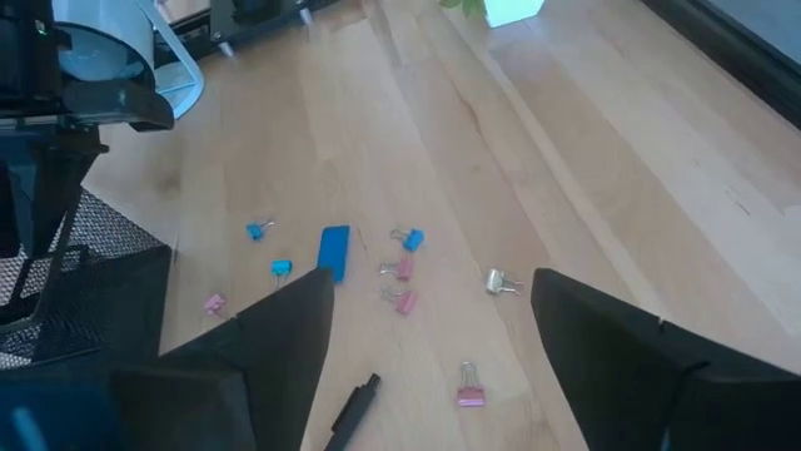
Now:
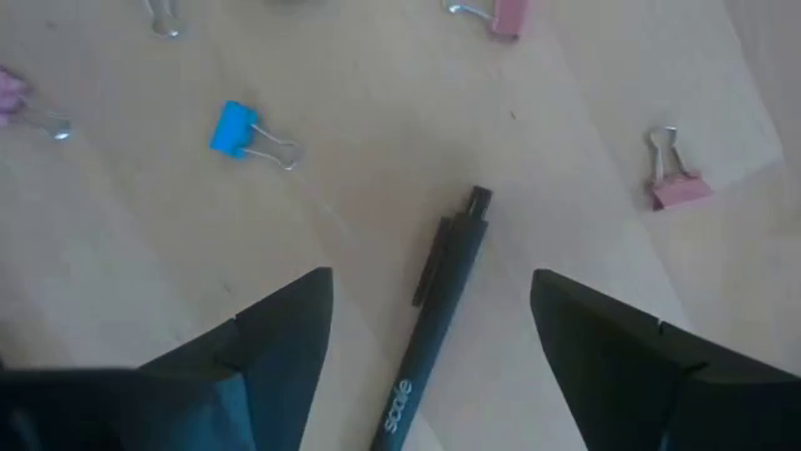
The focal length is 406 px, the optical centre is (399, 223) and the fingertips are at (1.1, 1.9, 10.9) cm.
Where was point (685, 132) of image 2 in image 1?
[478, 367]
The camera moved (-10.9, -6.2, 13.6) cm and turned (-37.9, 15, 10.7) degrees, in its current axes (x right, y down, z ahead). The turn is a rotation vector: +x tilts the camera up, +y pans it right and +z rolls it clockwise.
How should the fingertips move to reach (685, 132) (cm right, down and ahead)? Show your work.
In image 1: (478, 367)
Lens distortion: small
With the camera's turn undone = (478, 367) rotated by (37.9, -15, -10.7) degrees = (366, 81)
Shift in x = 366 - 685 = -319 px
Pixels from centre = 366 - 399 = -33 px
Depth = (focal length × move right - pixels from centre × move ahead) / shift = (406 × (-10.9) - (-33) × 13.6) / (-319) = (-4425.4 - (-448.8)) / (-319) = -3976.6 / (-319) = 12.5 cm
Right of the camera = (x - centre x) × depth / focal length = (685 - 399) × 12.5 / 406 = 8.8 cm
Down from the camera = (y - centre y) × depth / focal length = (132 - 223) × 12.5 / 406 = -2.8 cm
From the fingertips = (right, down, depth) - fingertips = (8.8, -2.8, 12.5) - (1.1, 1.9, 10.9) = (7.7, -4.7, 1.6) cm
Between the fingers? no
